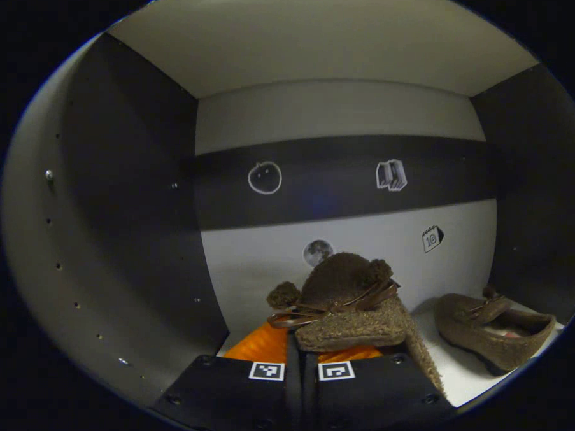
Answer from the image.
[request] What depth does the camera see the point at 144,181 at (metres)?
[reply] 0.171 m from the camera.
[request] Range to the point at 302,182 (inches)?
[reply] Close to 10.5 in.
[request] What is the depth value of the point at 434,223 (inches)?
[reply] Roughly 9.8 in.
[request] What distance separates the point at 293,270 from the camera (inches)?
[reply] I'd say 10.9 in.
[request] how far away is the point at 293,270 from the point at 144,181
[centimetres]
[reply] My estimate is 22.9 cm.
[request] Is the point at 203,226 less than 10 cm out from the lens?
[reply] nope
